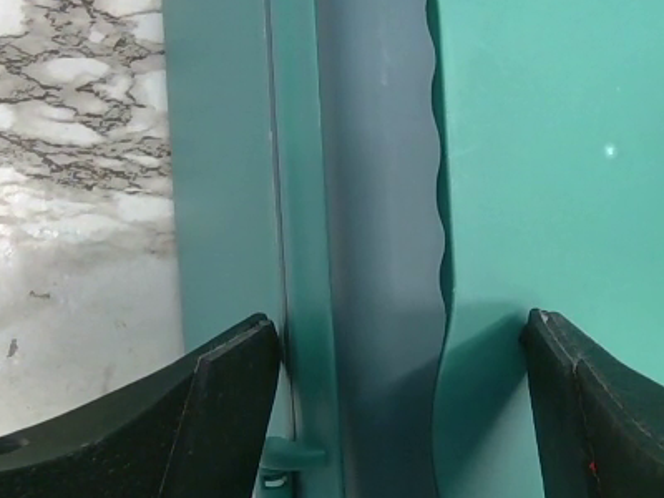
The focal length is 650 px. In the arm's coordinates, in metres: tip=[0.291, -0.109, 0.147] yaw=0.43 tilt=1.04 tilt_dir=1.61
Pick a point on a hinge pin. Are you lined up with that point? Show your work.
Hinge pin: pixel (286, 462)
Going straight down, the gripper lands at: (399, 327)
Offset right in the image ≈ -0.027 m
Offset up in the image ≈ -0.027 m
Image right, in the arm's axes = (cos(yaw), sin(yaw)) = (cos(0.43), sin(0.43)) = (0.909, 0.417)
Image up, in the arm's axes = (-sin(yaw), cos(yaw)) = (-0.417, 0.909)
Move = offset right × image right + offset up × image up = -0.027 × (0.909, 0.417) + (-0.027) × (-0.417, 0.909) = (-0.013, -0.036) m
New position = tip + move = (0.291, -0.109) + (-0.013, -0.036) = (0.278, -0.145) m
Length of the move = √((-0.013)² + (-0.036)²) = 0.038 m
Lined up (within 0.02 m)? 0.038 ≥ 0.02, so no
